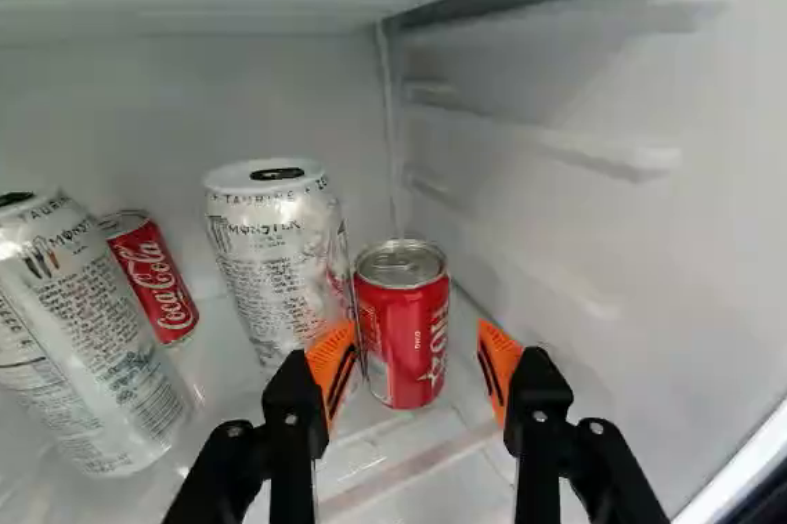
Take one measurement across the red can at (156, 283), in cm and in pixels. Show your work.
Physical span ≈ 11.1 cm
Edge pixels: (121, 212), (183, 337)
Span in pixels = √((183 − 121)² + (337 − 212)²) = 140 px
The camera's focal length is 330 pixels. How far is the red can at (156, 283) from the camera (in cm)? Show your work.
Depth = focal length × physical span ÷ span in pixels = 330 × 11.1 ÷ 140 = 26.2 cm
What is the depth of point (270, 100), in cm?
29.3
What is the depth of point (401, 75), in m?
0.325
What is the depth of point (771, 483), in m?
0.146
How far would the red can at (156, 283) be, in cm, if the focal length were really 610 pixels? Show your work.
Depth = focal length × physical span ÷ span in pixels = 610 × 11.1 ÷ 140 = 48.4 cm
